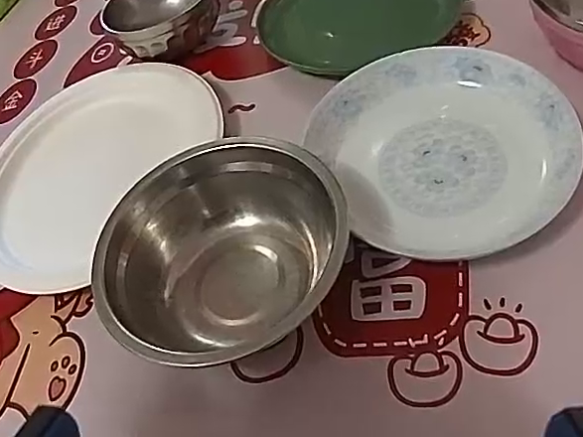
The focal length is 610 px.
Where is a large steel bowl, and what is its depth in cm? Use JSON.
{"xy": [222, 249], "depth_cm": 38.6}
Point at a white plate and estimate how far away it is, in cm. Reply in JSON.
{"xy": [52, 187], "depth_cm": 46.6}
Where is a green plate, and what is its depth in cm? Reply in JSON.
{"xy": [350, 12], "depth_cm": 49.9}
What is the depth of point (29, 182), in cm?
47.7
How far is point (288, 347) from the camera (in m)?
0.342
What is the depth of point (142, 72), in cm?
49.7
